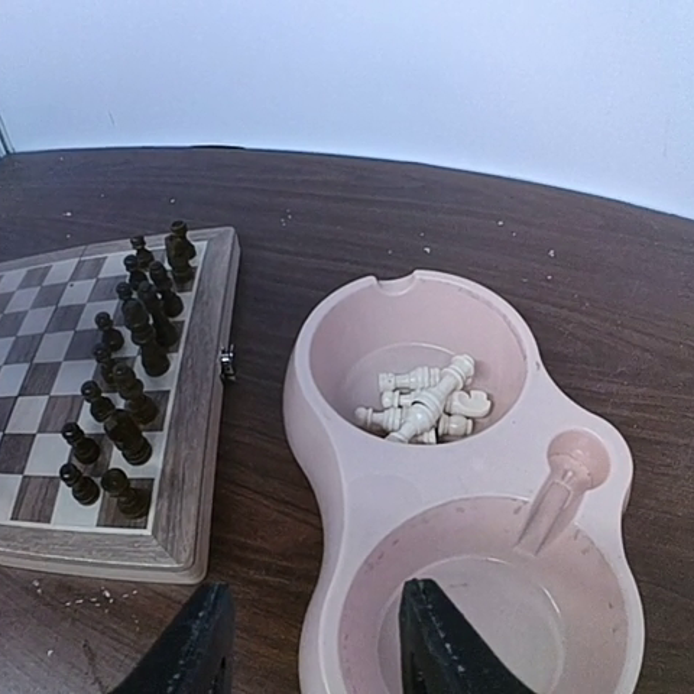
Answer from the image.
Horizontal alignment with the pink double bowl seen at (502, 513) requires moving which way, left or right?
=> Right
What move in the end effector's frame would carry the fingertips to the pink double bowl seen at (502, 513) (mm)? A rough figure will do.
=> 86 millimeters to the right, 66 millimeters down and 93 millimeters forward
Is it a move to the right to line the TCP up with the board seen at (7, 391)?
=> No
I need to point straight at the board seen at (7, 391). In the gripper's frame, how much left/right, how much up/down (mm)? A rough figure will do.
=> 217 millimeters to the left and 66 millimeters down
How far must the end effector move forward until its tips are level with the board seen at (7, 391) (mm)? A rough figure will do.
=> Approx. 202 millimeters
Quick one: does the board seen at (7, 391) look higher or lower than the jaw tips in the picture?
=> Higher
